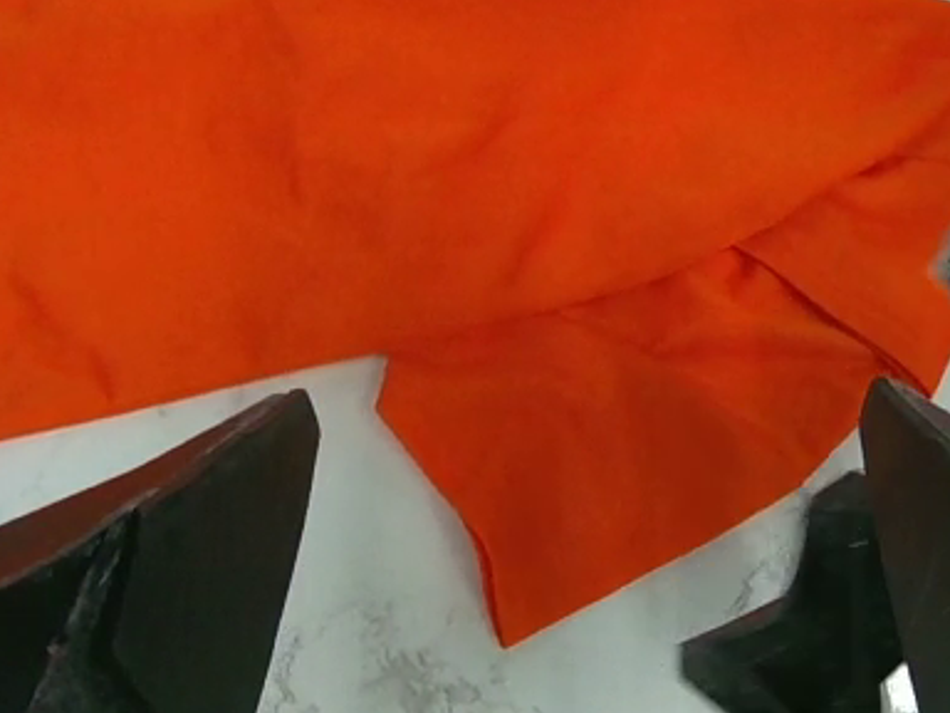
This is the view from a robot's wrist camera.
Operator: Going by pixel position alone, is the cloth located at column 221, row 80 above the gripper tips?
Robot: Yes.
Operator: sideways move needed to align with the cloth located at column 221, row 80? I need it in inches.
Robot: The off-center distance of the cloth located at column 221, row 80 from the gripper centerline is 5.8 in left.
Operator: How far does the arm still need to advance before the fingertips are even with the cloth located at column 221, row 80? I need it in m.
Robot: To be level with the cloth located at column 221, row 80, the gripper must still advance 0.231 m.
